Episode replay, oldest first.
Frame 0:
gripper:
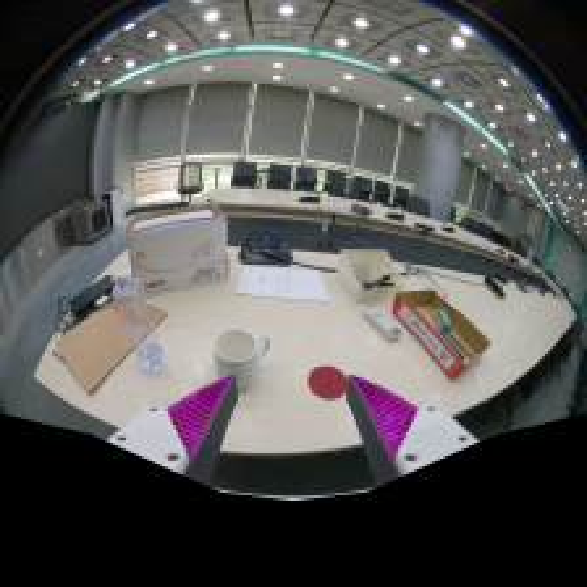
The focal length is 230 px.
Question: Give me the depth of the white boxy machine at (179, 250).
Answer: approximately 23.7 in

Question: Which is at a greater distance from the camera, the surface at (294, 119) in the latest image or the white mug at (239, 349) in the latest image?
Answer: the surface at (294, 119) in the latest image

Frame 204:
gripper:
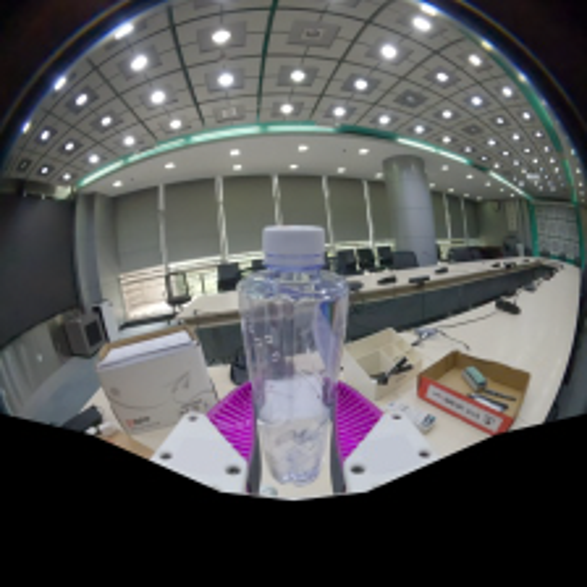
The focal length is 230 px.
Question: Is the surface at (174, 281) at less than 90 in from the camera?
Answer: no

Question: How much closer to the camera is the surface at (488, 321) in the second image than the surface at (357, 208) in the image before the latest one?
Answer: 47.2 in

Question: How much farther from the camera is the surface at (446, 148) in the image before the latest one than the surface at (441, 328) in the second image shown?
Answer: 78.6 in

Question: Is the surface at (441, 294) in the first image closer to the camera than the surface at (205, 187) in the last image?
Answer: yes

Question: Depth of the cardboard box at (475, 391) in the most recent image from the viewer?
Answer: approximately 17.4 in

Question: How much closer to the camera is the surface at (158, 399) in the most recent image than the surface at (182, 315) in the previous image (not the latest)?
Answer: 4.7 in

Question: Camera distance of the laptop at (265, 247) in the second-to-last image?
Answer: approximately 36.0 in

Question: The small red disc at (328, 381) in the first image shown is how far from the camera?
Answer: approximately 18.6 in

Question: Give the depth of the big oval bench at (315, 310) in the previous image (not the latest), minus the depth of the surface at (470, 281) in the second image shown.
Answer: -62.2 in

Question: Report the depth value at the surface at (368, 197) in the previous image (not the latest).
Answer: approximately 204.8 in

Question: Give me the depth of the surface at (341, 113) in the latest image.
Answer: approximately 95.3 in

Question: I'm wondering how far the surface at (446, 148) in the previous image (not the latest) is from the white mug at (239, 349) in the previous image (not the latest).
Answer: approximately 192.0 in

